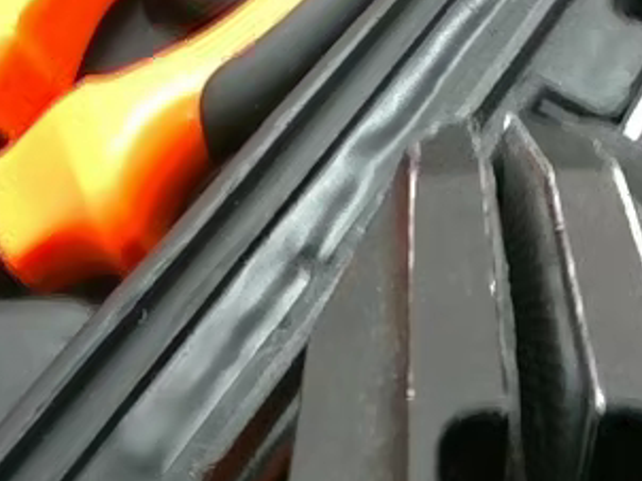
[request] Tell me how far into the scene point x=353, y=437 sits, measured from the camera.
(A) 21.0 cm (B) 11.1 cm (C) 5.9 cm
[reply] C
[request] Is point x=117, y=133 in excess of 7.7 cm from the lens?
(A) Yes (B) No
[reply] A
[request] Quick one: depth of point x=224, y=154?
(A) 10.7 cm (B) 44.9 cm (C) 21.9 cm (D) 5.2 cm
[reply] A
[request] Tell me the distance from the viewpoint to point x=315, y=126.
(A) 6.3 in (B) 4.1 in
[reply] B
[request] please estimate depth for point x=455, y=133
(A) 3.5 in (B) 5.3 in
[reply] A
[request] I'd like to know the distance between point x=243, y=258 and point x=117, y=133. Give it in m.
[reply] 0.024 m
